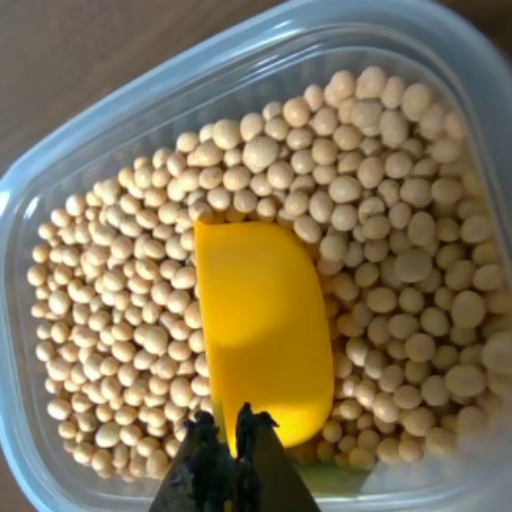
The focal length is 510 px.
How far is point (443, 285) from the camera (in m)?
0.115
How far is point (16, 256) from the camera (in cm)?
16.8
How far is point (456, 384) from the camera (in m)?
0.111
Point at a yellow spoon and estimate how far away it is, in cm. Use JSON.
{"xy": [259, 285], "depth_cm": 11.9}
